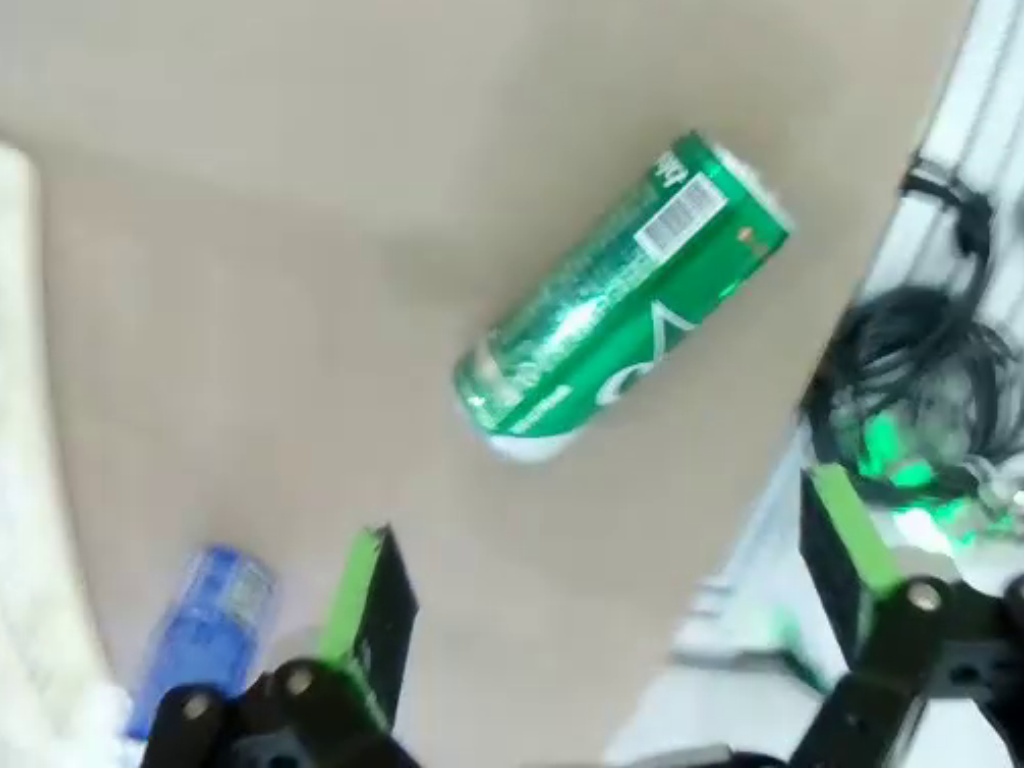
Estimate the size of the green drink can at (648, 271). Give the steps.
True size ≈ 13.0 cm
Endpoints: (486, 434), (750, 170)
Size in pixels = √((750 − 486)² + (434 − 170)²) = 373 px
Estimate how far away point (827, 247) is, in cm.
29.2
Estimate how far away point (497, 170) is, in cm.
27.9
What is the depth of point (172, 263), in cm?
29.1
